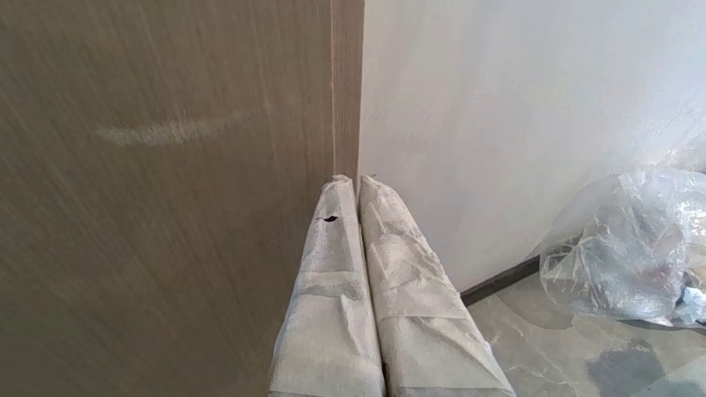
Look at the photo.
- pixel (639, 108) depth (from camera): 62 cm
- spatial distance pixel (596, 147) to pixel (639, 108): 6 cm
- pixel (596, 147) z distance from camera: 65 cm
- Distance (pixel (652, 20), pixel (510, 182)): 21 cm
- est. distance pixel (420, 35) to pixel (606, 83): 28 cm
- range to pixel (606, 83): 53 cm
